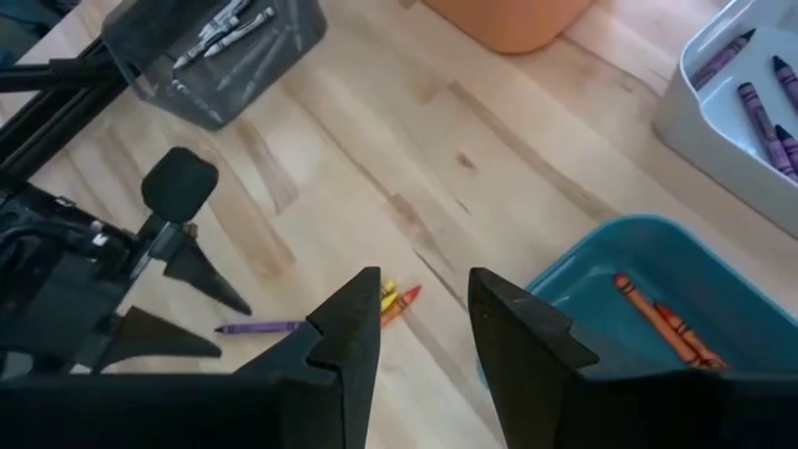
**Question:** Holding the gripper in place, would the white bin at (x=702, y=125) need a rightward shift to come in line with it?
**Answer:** no

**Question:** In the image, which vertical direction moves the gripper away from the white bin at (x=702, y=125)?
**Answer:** down

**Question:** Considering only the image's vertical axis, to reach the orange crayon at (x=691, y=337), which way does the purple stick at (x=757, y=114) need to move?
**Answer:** down

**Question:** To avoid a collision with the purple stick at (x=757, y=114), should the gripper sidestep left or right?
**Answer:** left

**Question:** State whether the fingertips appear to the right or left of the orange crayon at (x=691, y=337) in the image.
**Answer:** left

